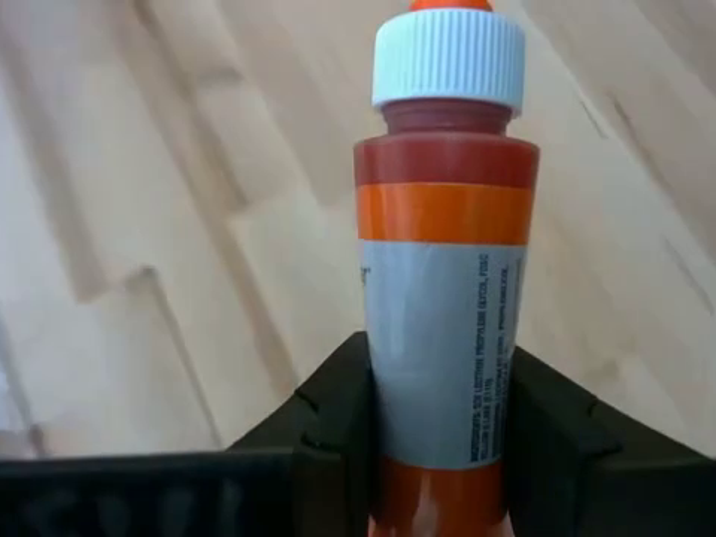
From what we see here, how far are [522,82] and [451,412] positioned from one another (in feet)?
0.186

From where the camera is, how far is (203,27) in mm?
274

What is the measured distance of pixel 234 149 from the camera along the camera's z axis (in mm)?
251

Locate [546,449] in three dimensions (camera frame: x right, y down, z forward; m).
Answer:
(0.027, 0.026, 0.067)

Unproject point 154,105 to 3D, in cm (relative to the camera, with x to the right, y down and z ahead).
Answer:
(-10.9, -8.8, 26.8)

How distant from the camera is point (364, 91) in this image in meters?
0.243

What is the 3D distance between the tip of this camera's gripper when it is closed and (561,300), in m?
0.114

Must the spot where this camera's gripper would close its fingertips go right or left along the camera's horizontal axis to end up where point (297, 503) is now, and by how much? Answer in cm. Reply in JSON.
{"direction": "left", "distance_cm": 2.2}

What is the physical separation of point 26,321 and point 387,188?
248mm

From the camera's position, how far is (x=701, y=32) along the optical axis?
0.212 metres

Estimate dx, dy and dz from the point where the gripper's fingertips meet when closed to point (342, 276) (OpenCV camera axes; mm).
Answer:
(-25, -16, 114)

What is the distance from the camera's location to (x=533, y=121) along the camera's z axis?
0.220 meters

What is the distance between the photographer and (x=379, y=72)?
8.1 cm

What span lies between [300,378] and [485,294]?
153mm

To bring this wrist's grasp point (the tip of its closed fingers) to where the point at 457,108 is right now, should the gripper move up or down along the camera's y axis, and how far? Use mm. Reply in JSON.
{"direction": "up", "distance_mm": 45}

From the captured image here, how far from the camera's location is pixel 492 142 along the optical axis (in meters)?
0.074

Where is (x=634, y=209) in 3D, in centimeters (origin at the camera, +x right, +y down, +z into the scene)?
(12.0, -2.6, 20.1)

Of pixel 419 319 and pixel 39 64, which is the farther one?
pixel 39 64

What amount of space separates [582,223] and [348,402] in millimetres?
171

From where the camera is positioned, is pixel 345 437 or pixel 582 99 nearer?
pixel 345 437

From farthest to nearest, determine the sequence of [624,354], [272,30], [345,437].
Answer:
1. [272,30]
2. [624,354]
3. [345,437]

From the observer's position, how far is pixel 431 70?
0.243 ft

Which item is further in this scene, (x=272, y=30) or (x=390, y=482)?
(x=272, y=30)

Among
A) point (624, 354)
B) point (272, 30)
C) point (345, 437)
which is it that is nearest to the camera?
point (345, 437)

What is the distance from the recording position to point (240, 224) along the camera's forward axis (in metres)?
0.240

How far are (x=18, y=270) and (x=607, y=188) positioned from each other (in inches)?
11.57

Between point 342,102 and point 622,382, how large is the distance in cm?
18.2
